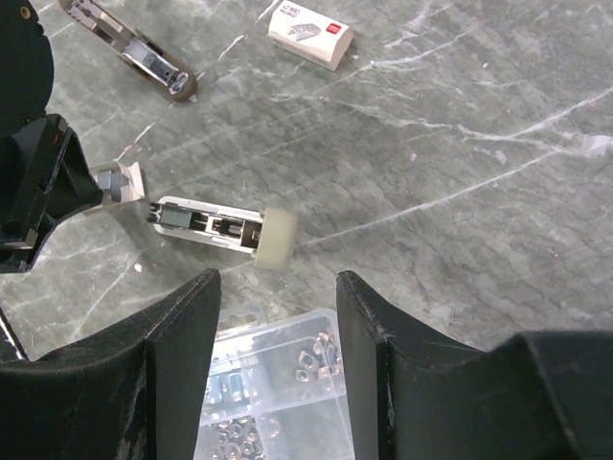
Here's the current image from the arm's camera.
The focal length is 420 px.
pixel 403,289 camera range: 11.0 inches
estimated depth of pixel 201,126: 12.8 inches
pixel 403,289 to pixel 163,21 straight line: 11.4 inches
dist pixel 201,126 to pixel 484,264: 9.0 inches
